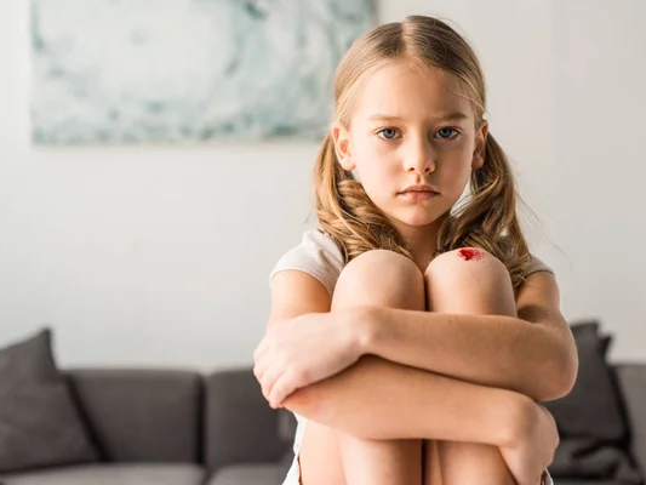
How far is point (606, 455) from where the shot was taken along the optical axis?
3.04 meters

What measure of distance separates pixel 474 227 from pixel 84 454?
199 centimetres

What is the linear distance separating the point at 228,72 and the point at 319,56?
34 centimetres

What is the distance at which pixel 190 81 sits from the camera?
381 cm

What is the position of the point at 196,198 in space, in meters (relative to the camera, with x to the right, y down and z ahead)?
(-0.47, -0.16, 3.82)

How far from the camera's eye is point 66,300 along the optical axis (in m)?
3.83

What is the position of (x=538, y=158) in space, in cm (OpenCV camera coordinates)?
(80, -31, 381)

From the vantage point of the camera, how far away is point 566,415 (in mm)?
3150

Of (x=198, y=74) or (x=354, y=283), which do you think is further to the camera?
(x=198, y=74)

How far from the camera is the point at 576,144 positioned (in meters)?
3.82

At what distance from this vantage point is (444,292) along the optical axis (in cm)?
142

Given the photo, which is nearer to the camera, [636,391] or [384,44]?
[384,44]

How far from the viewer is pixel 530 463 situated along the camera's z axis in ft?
4.35

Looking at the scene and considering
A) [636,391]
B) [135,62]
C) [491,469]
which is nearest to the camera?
[491,469]

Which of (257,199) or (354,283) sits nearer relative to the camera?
(354,283)

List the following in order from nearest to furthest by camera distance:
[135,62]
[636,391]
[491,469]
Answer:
[491,469] < [636,391] < [135,62]

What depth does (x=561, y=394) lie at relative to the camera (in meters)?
1.39

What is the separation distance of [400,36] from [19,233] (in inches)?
102

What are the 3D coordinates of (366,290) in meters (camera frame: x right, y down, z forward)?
(0.06, 0.06, 1.40)

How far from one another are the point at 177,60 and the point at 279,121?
1.44ft

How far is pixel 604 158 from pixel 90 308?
1982mm

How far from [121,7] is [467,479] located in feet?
9.37

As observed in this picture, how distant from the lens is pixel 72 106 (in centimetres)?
381
